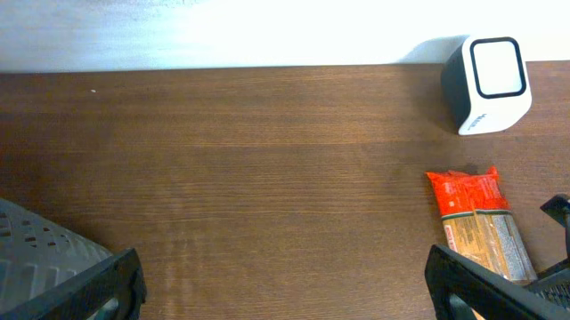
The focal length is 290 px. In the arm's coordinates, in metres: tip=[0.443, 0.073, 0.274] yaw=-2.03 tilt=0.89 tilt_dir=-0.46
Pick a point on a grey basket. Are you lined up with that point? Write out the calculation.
Grey basket: pixel (46, 253)
Going straight down, the gripper lands at: (282, 286)
Error right in the picture ≈ -0.179 m
Error up in the picture ≈ 0.015 m
Picture right, in the arm's axes = (cos(yaw), sin(yaw)) = (cos(-2.03), sin(-2.03)) = (-0.443, -0.896)
Picture up, in the arm's axes = (-sin(yaw), cos(yaw)) = (0.896, -0.443)
Move = error right × picture right + error up × picture up = -0.179 × (-0.443, -0.896) + 0.015 × (0.896, -0.443) = (0.093, 0.154) m
New position = tip + move = (0.443, 0.073) + (0.093, 0.154) = (0.536, 0.227) m
Length of the move = √(0.093² + 0.154²) = 0.180 m
Lined up (within 0.02 m)? 0.180 ≥ 0.02, so no
